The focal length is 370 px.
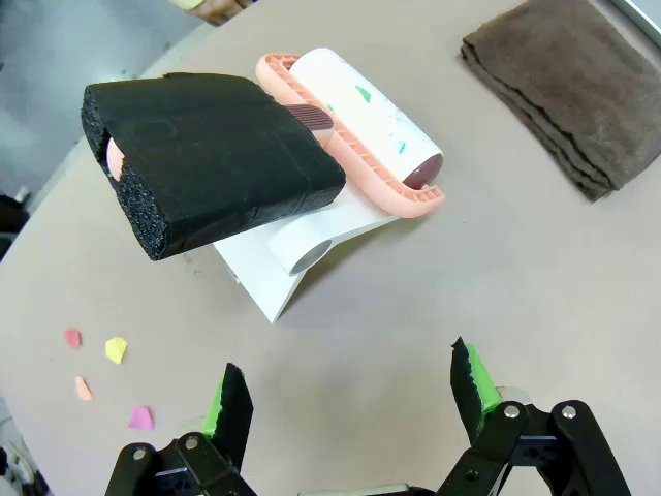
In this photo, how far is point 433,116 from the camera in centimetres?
24.7

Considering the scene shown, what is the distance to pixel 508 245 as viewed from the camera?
0.23m

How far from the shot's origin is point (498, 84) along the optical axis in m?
0.23

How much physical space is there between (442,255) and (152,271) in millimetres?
211

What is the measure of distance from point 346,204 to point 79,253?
0.829ft

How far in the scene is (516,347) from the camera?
0.734ft

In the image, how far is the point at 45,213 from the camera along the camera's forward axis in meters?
0.28

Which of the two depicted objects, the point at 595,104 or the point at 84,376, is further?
the point at 84,376

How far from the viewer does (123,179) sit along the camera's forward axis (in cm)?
10.4

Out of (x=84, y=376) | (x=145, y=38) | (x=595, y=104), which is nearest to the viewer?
(x=595, y=104)

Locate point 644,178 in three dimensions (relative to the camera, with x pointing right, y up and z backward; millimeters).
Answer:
(246, 71, -220)

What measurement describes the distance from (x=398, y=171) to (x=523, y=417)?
0.13 meters

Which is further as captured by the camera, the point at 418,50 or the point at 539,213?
the point at 418,50

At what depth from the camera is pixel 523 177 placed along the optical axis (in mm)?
234

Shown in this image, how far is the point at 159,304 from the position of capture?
0.843 feet

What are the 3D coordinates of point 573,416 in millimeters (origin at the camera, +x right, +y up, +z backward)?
(66, -42, -84)

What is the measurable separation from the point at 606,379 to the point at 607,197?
0.13 metres

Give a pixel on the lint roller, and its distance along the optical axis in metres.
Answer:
[356, 115], 0.186 metres
